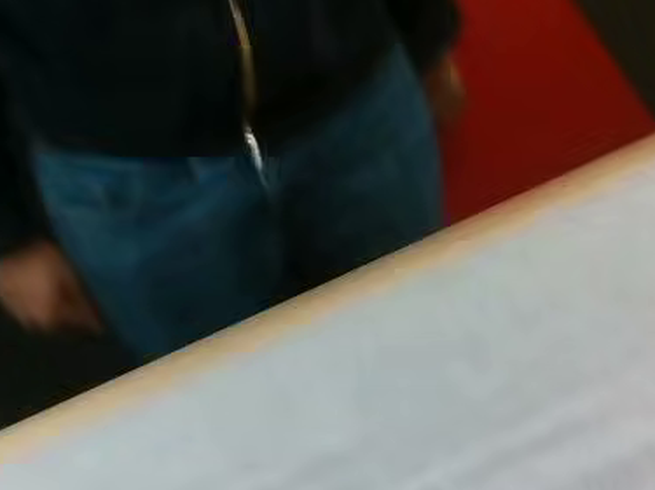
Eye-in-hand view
Compare the depth of the point at x=524, y=25 and the point at x=619, y=407; which is closer to the camera?
[A] the point at x=524, y=25 [B] the point at x=619, y=407
B
Estimate the distance that separates the point at x=524, y=480 and the point at x=138, y=128.
[A] 16.9 inches [B] 26.3 inches
A
For the log: distance between the point at x=252, y=431 and the point at x=619, y=407?
[A] 5.5 inches [B] 9.5 inches [C] 16.4 inches [D] 28.4 inches
B
How far away does the point at x=275, y=14 sit from the point where this was shot?
[A] 70.1 inches [B] 47.4 inches [C] 32.1 inches [D] 21.7 inches
C
distance camera the point at x=512, y=253
[A] 31.4 inches [B] 67.1 inches [C] 45.9 inches [D] 21.5 inches
A
The point at x=252, y=431 vs the point at x=524, y=480: how much deeper into the scene is the first?
[A] 3.2 inches [B] 4.6 inches [C] 9.3 inches [D] 6.5 inches
B
Estimate the distance from the camera to the point at x=138, y=128.
[A] 139.1 inches [B] 68.2 inches [C] 33.4 inches [D] 283.8 inches
C
